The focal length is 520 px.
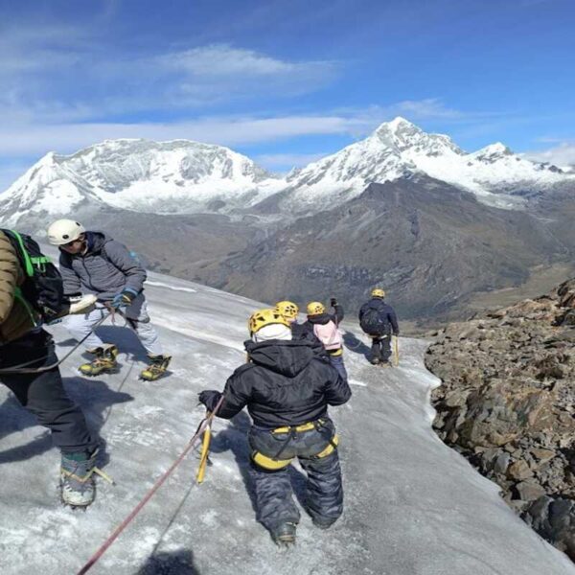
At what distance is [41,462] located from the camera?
776 cm

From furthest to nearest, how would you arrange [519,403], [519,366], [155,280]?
1. [155,280]
2. [519,366]
3. [519,403]

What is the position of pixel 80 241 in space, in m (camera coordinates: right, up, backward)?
(-3.93, 0.86, -9.77)

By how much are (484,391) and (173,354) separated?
364 inches

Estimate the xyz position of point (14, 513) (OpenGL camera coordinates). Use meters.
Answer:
(-3.53, -2.92, -6.67)

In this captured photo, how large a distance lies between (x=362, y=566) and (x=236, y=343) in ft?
41.2

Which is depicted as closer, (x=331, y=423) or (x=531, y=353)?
(x=331, y=423)

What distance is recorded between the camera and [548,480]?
11.2m

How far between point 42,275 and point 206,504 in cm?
430

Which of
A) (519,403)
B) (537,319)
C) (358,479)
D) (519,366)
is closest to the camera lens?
(358,479)

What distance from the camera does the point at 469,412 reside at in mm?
14930

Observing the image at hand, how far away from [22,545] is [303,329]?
31.5 ft

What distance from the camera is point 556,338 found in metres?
19.6

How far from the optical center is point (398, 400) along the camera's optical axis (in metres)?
16.8

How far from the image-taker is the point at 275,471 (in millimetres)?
7609

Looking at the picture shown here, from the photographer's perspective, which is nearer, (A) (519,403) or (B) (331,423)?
(B) (331,423)

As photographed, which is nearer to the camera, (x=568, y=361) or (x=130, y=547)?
(x=130, y=547)

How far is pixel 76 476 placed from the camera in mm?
7035

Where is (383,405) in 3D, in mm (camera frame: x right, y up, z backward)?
(2900, -3564, -15508)

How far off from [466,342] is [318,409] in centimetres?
1704

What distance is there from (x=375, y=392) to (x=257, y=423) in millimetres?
9723

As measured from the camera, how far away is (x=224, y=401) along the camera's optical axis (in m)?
7.53

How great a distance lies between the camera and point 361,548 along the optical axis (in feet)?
25.1
